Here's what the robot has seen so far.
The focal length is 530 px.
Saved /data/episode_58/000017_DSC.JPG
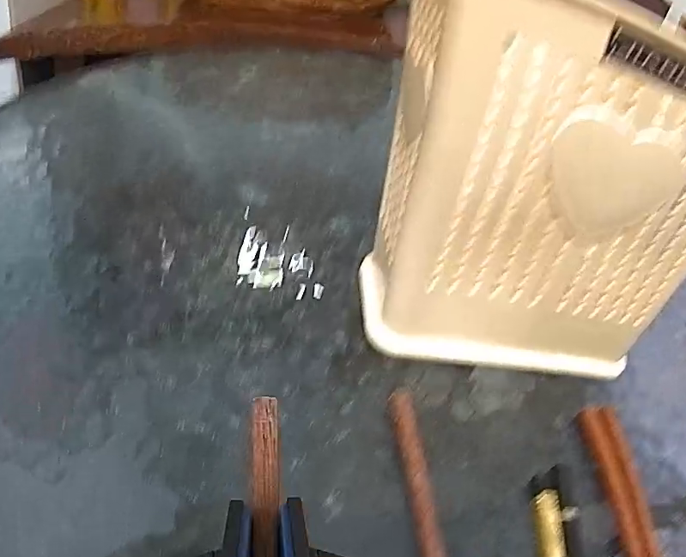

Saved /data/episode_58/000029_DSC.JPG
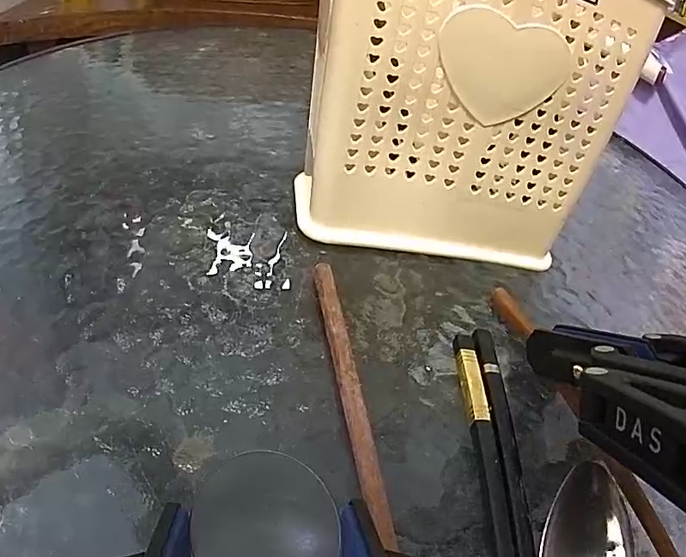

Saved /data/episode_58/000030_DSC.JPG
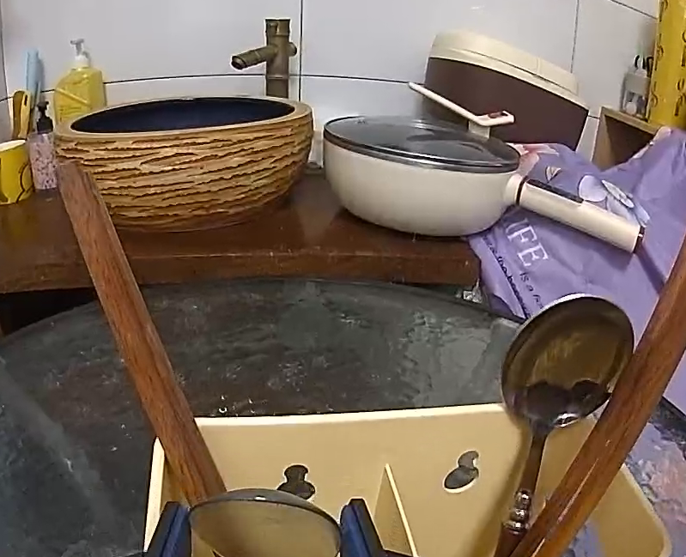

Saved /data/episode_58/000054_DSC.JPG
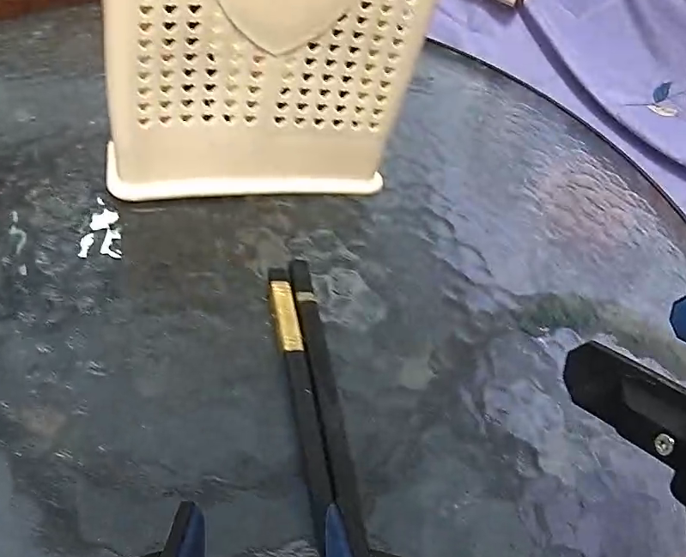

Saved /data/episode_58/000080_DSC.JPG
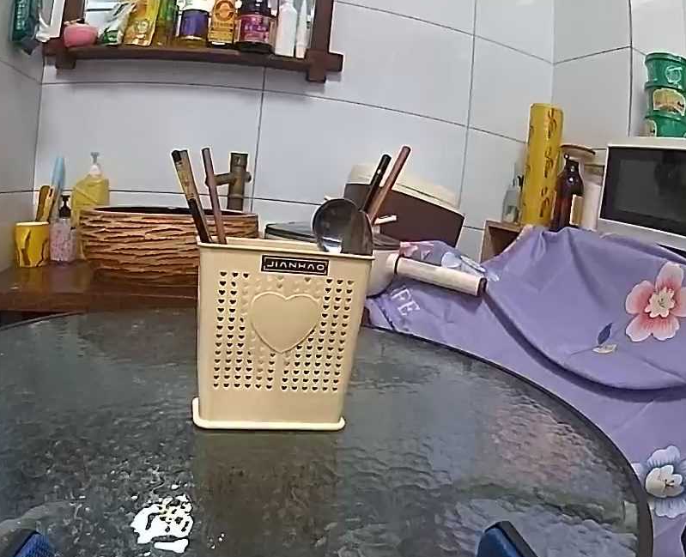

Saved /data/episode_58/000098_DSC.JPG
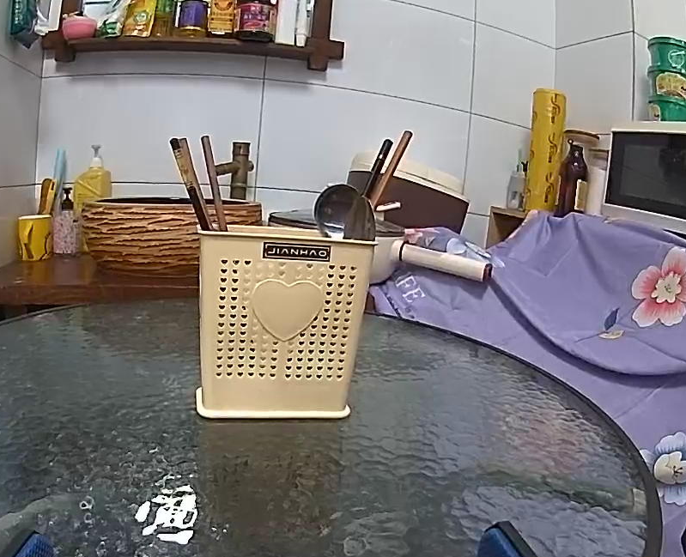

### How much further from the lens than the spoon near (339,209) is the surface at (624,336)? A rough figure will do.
40 cm

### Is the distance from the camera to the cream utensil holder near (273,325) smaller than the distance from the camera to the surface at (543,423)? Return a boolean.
True

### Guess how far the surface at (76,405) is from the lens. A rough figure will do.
41 cm

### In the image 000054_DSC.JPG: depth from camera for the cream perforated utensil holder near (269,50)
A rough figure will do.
20 cm

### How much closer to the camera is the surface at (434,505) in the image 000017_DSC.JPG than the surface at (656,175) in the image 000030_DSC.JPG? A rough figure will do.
69 cm

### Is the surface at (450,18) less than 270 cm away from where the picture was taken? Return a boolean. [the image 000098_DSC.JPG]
True

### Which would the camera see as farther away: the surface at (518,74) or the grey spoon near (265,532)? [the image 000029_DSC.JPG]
The surface at (518,74)

